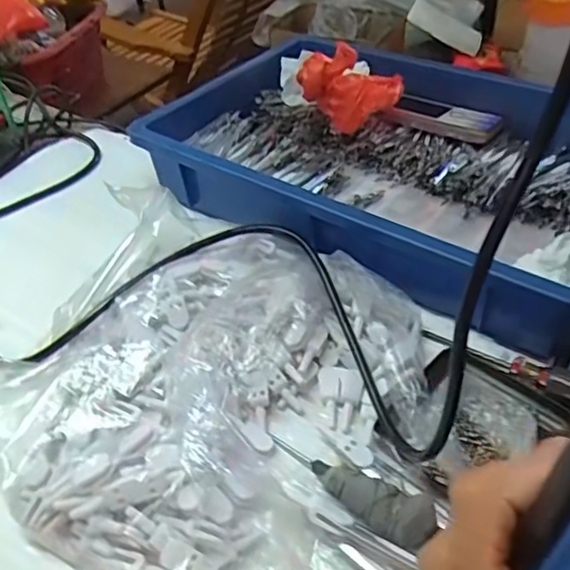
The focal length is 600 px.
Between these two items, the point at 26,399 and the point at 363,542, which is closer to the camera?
the point at 363,542

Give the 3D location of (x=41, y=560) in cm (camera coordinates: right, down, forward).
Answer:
(-13.5, 15.3, 33.1)

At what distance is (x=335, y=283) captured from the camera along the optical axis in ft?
1.49

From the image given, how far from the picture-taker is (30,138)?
698mm

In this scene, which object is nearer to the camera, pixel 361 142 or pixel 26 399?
pixel 26 399

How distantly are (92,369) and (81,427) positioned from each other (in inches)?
1.91

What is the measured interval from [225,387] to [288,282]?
0.09 metres

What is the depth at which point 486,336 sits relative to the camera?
442 mm

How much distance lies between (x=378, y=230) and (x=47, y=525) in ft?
0.94

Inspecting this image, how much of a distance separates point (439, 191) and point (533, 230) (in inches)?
3.72

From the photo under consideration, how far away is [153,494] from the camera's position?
319 millimetres

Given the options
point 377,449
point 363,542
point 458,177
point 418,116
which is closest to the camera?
point 363,542

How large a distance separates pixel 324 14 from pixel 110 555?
0.77 metres

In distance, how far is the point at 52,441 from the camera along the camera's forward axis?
0.36 metres

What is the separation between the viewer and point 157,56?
1.46 m

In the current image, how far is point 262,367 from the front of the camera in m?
0.39

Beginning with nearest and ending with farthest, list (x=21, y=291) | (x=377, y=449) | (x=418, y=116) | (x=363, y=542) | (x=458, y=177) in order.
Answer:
1. (x=363, y=542)
2. (x=377, y=449)
3. (x=21, y=291)
4. (x=458, y=177)
5. (x=418, y=116)

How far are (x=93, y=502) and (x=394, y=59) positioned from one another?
0.56 m

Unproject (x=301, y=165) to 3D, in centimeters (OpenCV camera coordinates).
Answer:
(1.6, -12.0, 60.0)

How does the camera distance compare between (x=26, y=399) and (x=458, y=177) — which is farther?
(x=458, y=177)

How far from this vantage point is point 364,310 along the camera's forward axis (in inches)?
17.19

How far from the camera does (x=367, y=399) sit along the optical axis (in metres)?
0.40

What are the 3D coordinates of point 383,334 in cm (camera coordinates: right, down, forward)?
(6.9, 3.5, 41.7)
